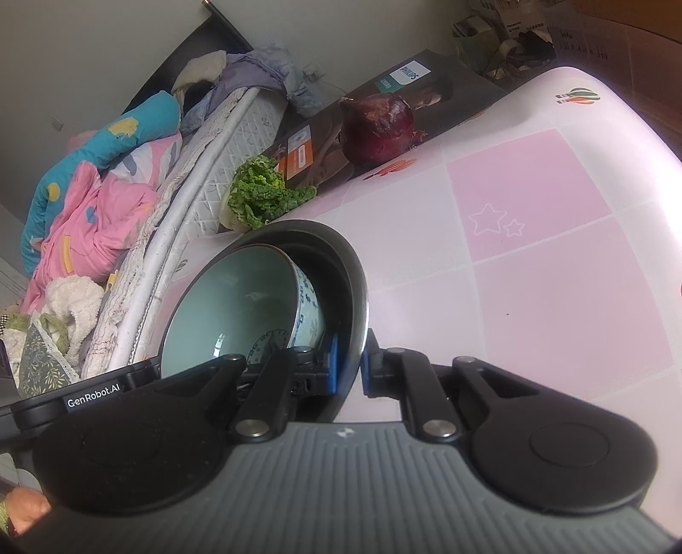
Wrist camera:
[request] I'm trying to tell which is farther from the camera, point <483, 143> or point <113, 175>.
[reply] point <113, 175>
[request] what is distance of point <549, 302> to the camera
Use cm.
[reply] approx. 14.7cm
[request] Which one is closer to the lens, point <390, 49> or point <477, 144>, in this image?
[reply] point <477, 144>
[request] Depth estimate for point <496, 217>, please. Use cm.
[reply] approx. 19.7cm
[request] Give an estimate of the distance between point <496, 217> and point <549, 302>. Use cm.
[reply] approx. 7.3cm
[request] Camera-to-point <100, 268> range in cm?
[reply] approx. 60.8cm
[request] Say how far point <113, 175> is from point <390, 49>. Use cm.
[reply] approx. 133.4cm
